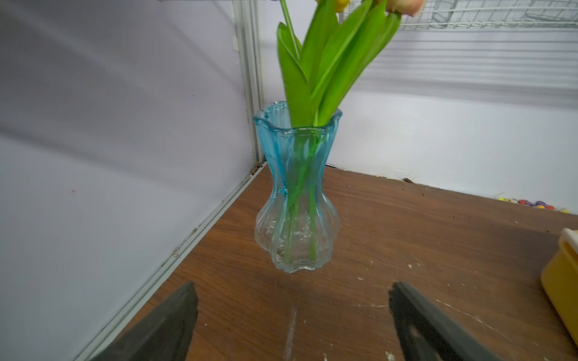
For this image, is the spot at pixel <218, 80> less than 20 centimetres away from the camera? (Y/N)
N.
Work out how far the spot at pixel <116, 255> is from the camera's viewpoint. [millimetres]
265 millimetres.
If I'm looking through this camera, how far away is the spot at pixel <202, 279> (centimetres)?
27.4 centimetres.
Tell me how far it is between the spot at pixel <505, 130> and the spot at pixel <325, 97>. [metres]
0.407 metres.
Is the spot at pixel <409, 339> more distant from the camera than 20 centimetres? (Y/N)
N.
